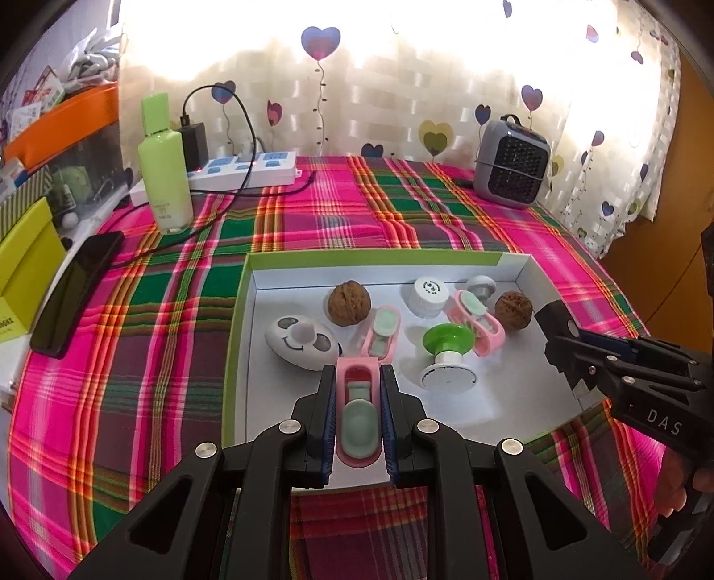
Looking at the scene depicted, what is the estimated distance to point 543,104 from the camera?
0.368 m

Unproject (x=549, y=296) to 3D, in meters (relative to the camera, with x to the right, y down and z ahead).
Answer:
(0.164, -0.006, 0.193)

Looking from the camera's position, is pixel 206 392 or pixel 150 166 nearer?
pixel 206 392

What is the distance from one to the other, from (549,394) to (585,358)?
61 millimetres

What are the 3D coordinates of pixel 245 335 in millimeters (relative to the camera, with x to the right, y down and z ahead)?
(-67, 19, 156)

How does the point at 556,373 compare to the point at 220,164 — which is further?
the point at 220,164

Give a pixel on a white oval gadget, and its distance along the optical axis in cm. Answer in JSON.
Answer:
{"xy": [302, 341], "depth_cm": 14.7}

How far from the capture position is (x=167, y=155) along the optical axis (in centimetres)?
18.6

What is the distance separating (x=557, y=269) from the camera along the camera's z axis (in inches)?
10.66

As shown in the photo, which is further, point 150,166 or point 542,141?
point 542,141

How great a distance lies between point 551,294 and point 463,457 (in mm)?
193

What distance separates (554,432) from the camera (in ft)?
0.453

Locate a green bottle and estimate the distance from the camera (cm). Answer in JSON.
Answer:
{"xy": [164, 170], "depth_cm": 19.2}

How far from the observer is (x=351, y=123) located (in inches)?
15.92

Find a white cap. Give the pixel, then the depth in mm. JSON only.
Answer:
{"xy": [429, 291], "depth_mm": 188}

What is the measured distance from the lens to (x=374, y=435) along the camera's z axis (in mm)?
95

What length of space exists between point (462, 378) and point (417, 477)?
3.33 inches

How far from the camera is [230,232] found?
0.807ft

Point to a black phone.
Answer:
[76,290]

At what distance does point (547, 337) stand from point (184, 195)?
34.0cm

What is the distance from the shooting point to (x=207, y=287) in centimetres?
19.6
